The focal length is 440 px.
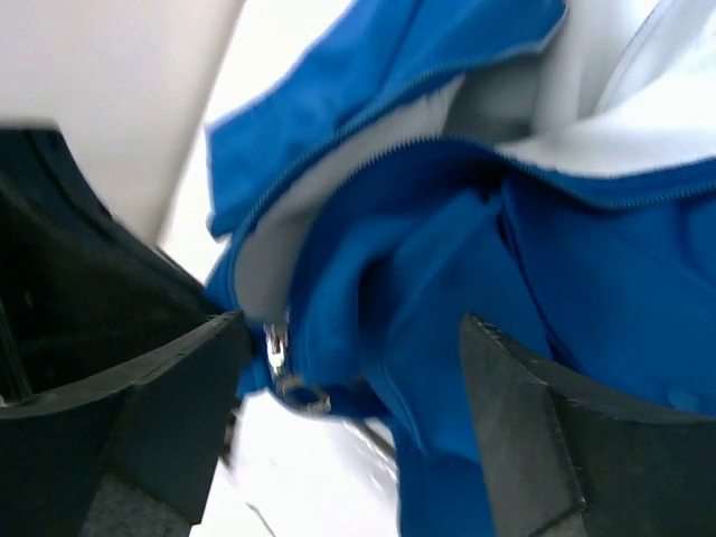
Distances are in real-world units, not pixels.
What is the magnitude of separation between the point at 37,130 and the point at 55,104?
1.888 feet

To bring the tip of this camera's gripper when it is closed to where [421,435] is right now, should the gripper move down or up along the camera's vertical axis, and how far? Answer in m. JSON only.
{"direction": "down", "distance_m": 0.068}

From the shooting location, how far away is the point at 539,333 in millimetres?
218

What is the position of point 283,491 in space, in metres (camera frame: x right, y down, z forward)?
(-0.082, 0.219, 0.421)

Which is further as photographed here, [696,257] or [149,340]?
[696,257]

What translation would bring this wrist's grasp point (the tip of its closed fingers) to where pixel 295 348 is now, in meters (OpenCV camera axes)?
(-0.023, 0.014, 0.028)

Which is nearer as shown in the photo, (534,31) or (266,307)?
(266,307)

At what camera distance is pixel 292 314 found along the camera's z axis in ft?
0.601

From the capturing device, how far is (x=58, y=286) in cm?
15.9

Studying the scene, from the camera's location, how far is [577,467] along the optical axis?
6.6 centimetres

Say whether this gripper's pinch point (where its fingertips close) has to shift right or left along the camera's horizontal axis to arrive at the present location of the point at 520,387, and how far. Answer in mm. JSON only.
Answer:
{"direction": "right", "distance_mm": 37}

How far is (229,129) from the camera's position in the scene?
577 millimetres

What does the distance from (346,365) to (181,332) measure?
0.067 m

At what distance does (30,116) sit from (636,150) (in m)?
0.724

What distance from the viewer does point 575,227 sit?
240mm

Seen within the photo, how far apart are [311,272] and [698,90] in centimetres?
22.8

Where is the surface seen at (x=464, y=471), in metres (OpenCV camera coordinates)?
(0.056, 0.120, 0.253)

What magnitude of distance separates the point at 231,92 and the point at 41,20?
0.247 metres

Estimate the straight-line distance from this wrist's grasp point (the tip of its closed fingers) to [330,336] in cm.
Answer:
2.1

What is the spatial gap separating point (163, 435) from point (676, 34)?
327 millimetres

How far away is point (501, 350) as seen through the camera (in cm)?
10.5

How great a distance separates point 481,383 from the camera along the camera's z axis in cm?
12.2

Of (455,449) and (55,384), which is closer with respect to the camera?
(55,384)

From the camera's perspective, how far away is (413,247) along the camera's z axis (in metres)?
0.191

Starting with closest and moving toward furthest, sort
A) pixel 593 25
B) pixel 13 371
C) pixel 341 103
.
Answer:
1. pixel 13 371
2. pixel 593 25
3. pixel 341 103

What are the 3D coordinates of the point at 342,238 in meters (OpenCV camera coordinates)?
(-0.011, -0.011, 0.185)

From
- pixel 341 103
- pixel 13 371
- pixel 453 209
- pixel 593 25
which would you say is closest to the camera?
pixel 13 371
